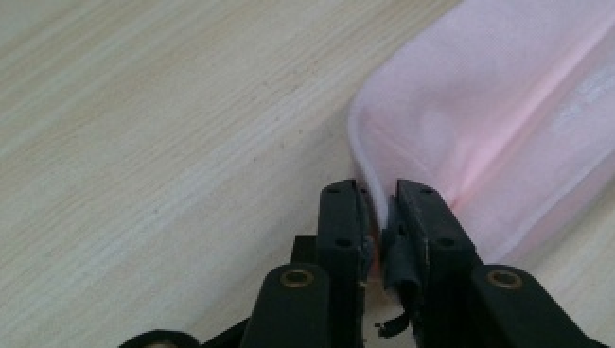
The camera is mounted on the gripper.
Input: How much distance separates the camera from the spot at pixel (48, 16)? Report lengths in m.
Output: 0.158 metres
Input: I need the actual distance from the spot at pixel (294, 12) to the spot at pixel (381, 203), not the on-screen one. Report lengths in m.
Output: 0.092 metres
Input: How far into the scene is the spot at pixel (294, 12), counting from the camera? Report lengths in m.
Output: 0.156 metres
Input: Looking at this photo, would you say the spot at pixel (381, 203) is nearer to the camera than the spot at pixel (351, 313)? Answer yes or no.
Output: no
